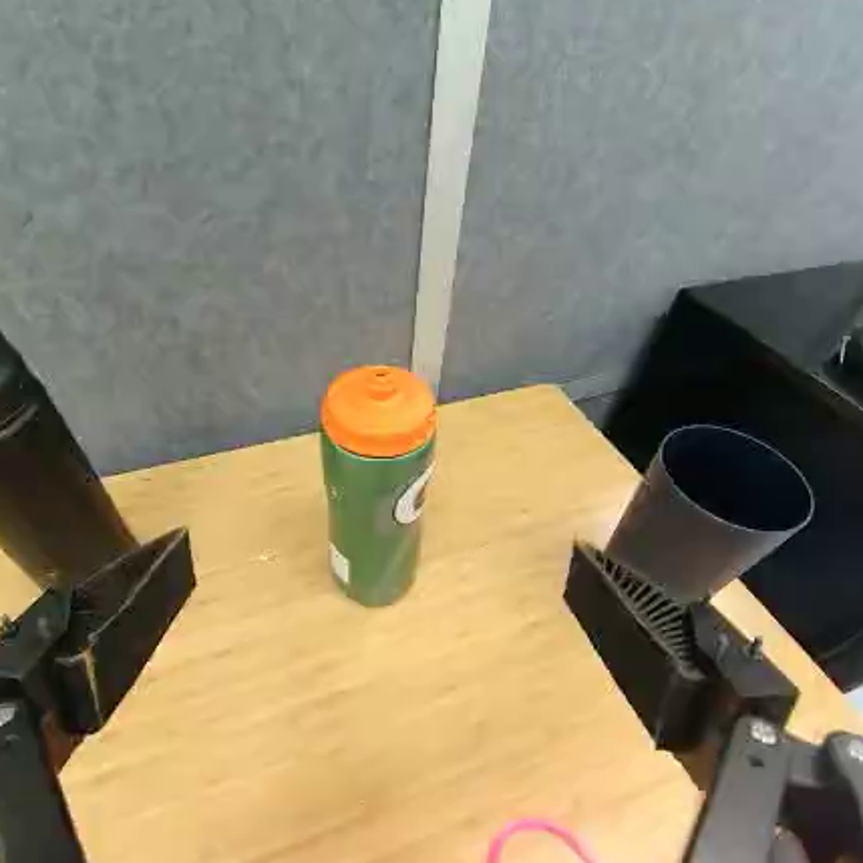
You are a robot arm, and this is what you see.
How far does the grey fabric partition @ [97, 137] lie from the point of view of this shot in inches? Don't use digits.

thirteen inches

Could you tell me the width of the orange cap @ [379, 413] in inches? Don't use digits.

three inches

Which would the camera see as farther away: the orange cap @ [379, 413] or the wooden tabletop @ [280, 745]?

the wooden tabletop

